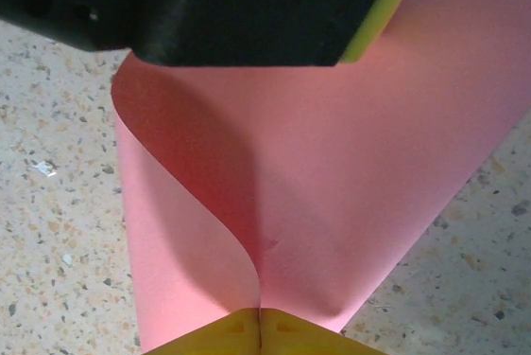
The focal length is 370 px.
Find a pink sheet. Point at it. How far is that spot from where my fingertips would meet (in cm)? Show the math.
Where the fingertips would meet: at (261, 328), depth ≈ 9.3 cm
Pink sheet: at (301, 177), depth ≈ 10.1 cm
Ahead = object depth − fingertip depth = 10.1 − 9.3 = 0.8 cm
Right of the fingertips ≈ 1.1 cm
Down from the fingertips ≈ -3.8 cm
Total distance = √(ahead² + right² + down²) = √(0.8² + 1.1² + (-3.8)²) = 4.0 cm
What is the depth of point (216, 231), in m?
0.103
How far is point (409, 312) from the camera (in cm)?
10.1
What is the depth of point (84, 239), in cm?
13.4
